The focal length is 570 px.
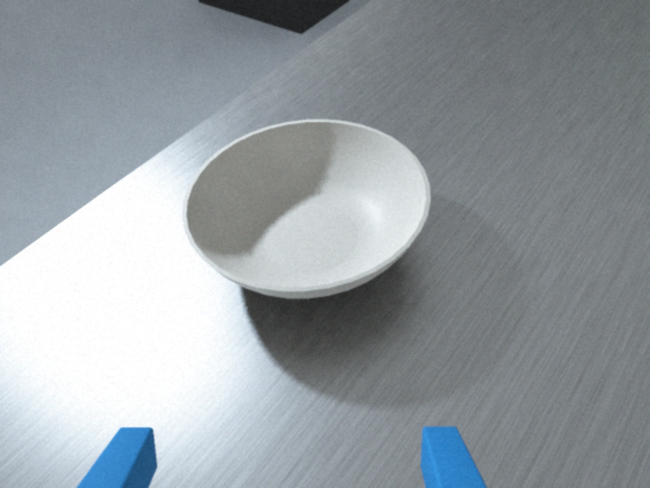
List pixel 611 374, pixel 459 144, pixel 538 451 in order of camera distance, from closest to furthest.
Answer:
pixel 538 451
pixel 611 374
pixel 459 144

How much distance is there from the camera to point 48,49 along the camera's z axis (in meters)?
2.132

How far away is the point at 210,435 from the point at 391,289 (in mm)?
142

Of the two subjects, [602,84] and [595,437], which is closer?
[595,437]

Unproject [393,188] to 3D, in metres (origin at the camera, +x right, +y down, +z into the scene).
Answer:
(0.048, -0.039, 0.402)

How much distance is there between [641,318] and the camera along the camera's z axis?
1.121 feet

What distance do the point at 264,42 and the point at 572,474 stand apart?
1973 mm

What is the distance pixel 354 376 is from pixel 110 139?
5.189ft

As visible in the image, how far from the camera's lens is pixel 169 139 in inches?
66.64

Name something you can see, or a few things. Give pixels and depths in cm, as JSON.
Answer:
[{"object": "bowl", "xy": [306, 207], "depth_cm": 42.2}]

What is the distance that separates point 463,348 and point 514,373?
0.031 meters

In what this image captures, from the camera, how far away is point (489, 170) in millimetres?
441

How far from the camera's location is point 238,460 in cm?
30.3

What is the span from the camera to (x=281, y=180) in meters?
0.431

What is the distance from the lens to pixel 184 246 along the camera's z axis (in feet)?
1.348

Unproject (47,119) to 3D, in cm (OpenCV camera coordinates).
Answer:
(-87.7, -39.3, 181.5)

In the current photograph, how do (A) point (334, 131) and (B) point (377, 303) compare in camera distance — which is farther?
(A) point (334, 131)

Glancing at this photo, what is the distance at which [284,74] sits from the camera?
0.556 metres
